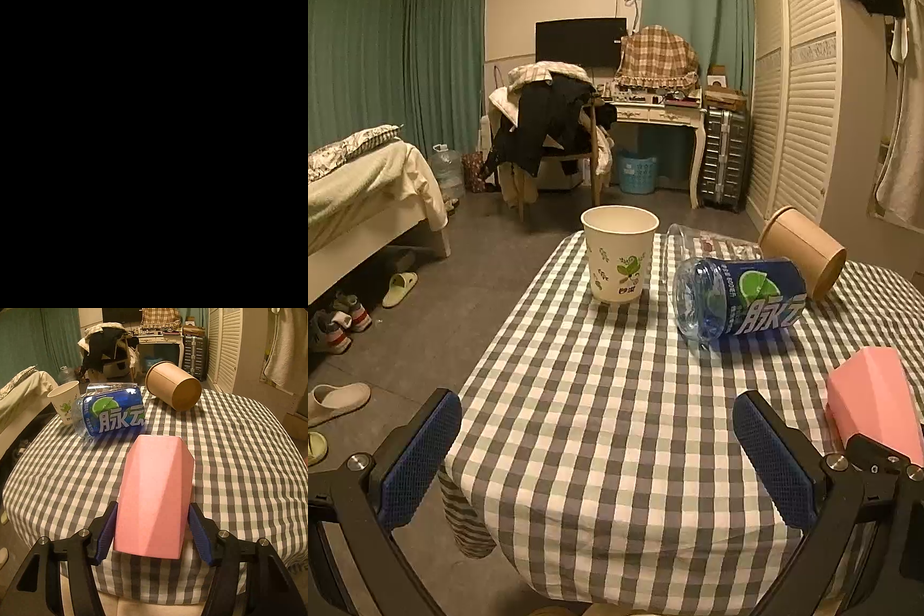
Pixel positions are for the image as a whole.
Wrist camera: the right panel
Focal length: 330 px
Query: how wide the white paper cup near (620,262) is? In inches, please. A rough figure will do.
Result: Close to 2 inches.
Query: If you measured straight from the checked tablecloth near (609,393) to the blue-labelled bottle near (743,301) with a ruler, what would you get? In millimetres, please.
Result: Roughly 121 millimetres in a straight line.
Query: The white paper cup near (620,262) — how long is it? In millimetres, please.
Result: I'd guess 98 millimetres.
